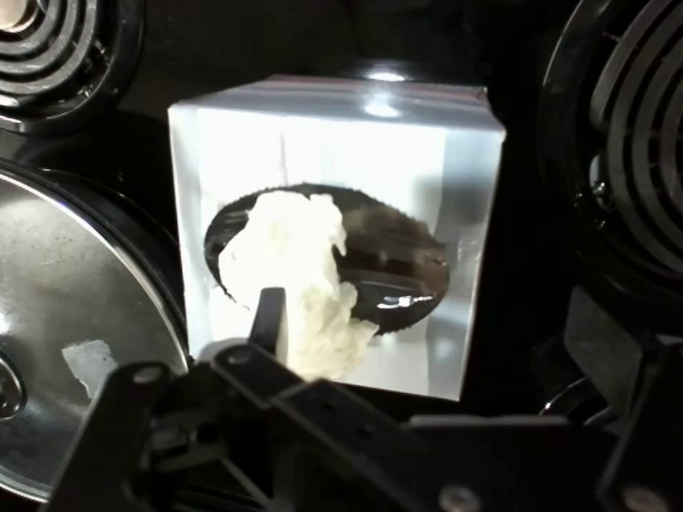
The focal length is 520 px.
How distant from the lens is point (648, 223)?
29.5 centimetres

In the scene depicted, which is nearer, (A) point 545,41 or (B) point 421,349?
(B) point 421,349

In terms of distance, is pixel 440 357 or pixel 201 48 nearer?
pixel 440 357

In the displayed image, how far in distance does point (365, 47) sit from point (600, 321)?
0.689 feet

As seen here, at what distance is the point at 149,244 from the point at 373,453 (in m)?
0.268

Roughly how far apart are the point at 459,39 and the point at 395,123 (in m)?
0.145

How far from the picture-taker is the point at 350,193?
180 millimetres

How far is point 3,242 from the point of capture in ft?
1.256

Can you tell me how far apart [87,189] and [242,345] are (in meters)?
0.250

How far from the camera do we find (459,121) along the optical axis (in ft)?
0.559

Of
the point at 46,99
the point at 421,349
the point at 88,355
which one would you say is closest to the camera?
the point at 421,349

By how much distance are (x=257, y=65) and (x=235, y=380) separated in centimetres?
24.9

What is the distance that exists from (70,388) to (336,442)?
294mm

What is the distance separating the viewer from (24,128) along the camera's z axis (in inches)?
14.09

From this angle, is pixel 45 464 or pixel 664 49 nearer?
pixel 664 49

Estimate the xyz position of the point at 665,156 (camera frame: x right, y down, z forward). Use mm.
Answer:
(169, -52, 275)

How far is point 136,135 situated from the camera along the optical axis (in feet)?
1.140

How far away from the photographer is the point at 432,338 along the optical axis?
20.2cm

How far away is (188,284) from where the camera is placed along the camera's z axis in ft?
0.692

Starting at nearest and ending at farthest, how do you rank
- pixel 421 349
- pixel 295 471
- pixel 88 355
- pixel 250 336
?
pixel 295 471 < pixel 250 336 < pixel 421 349 < pixel 88 355

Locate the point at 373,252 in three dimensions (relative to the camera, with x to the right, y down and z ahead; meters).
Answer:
(0.011, -0.001, 0.188)

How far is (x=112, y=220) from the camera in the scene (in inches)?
11.70

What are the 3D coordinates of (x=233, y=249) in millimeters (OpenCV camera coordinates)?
(-41, -2, 194)
